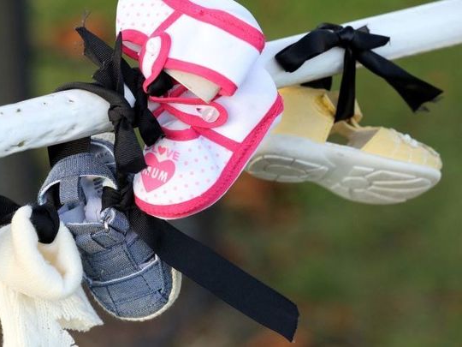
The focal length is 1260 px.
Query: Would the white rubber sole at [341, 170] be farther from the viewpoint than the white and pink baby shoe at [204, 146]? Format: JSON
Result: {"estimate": true}
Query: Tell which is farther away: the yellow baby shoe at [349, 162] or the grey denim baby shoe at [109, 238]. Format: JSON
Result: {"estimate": "yellow baby shoe"}
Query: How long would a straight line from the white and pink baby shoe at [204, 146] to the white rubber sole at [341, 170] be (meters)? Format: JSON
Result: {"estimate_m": 0.199}
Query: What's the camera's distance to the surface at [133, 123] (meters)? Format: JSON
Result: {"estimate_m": 0.656}
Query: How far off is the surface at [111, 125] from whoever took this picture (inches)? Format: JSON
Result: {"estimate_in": 26.0}
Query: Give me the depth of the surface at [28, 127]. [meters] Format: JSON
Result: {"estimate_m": 0.633}
